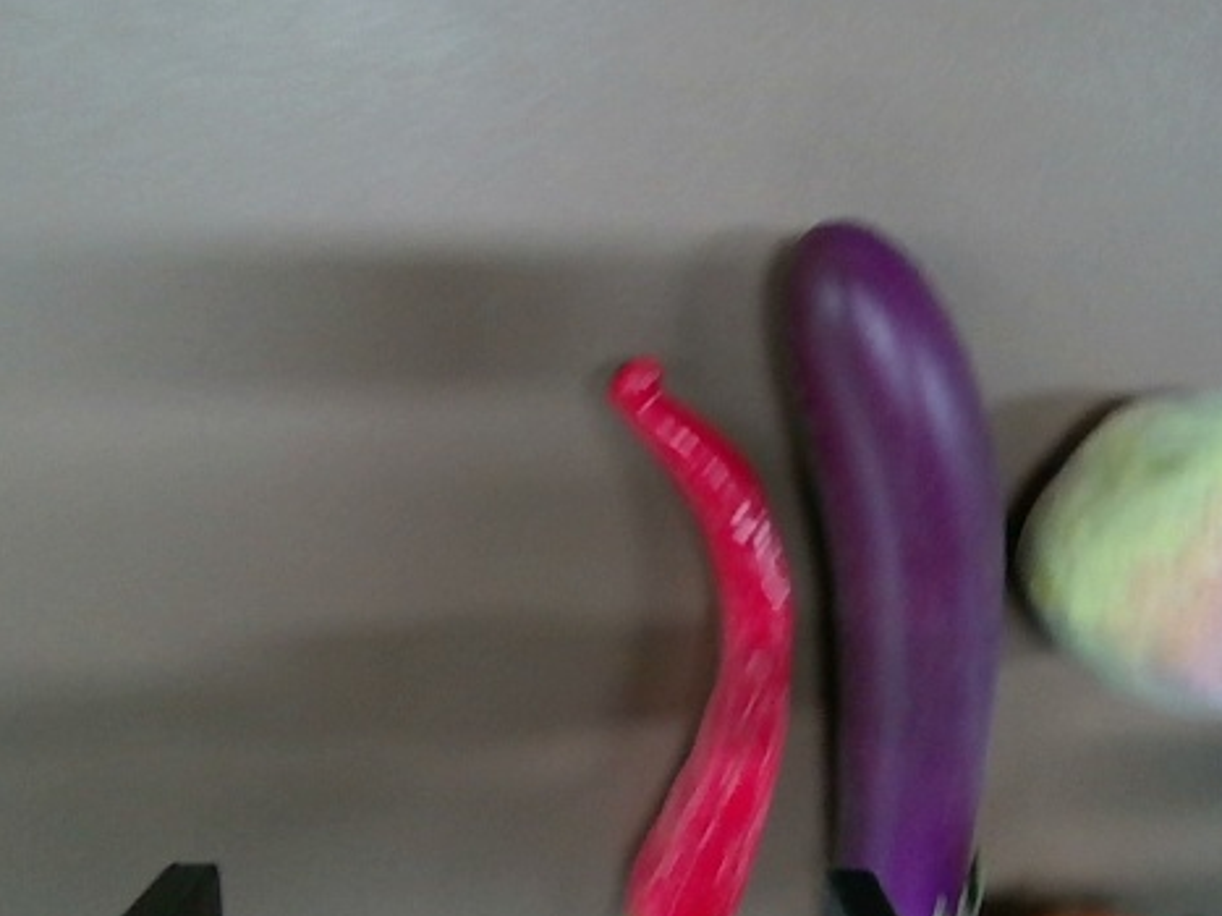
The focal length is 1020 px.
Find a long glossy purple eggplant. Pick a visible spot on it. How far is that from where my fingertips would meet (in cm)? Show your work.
Where the fingertips would meet: at (525, 889), depth ≈ 16.4 cm
Long glossy purple eggplant: at (898, 440), depth ≈ 22.4 cm
Forward = object depth - fingertip depth = 22.4 - 16.4 = 6.0 cm
Right of the fingertips ≈ 7.9 cm
Down from the fingertips ≈ -7.7 cm
Straight-line distance = sqrt(forward^2 + right^2 + down^2) = sqrt(6.0^2 + 7.9^2 + (-7.7)^2) = 12.6 cm
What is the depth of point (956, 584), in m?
0.238
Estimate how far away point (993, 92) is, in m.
0.237
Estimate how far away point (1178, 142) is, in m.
0.250
